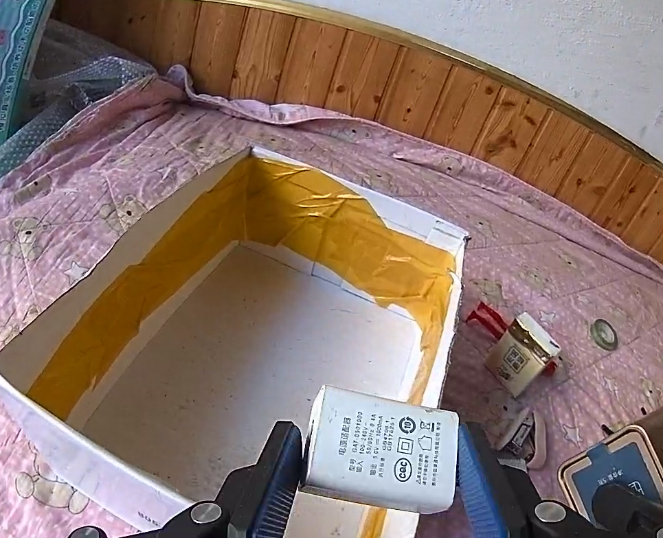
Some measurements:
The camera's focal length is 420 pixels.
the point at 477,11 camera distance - 572 mm
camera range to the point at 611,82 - 574 mm
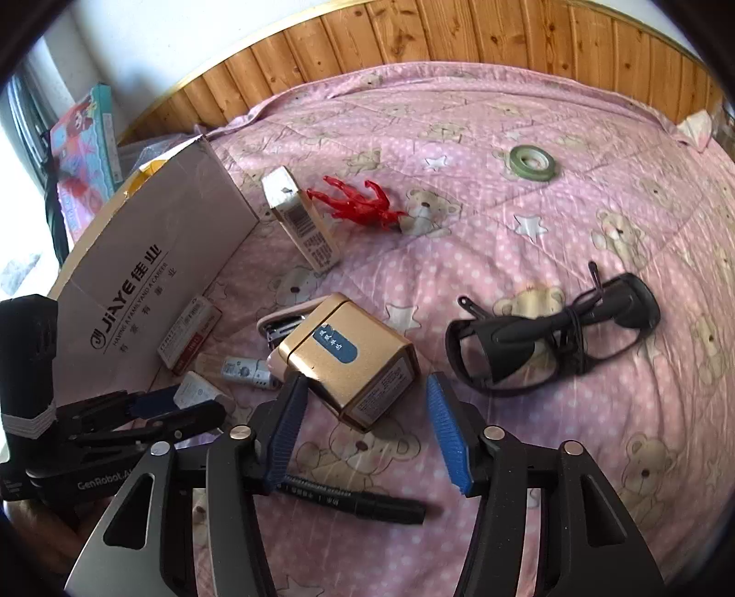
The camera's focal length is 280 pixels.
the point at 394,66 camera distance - 392 mm
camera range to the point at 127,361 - 184 mm
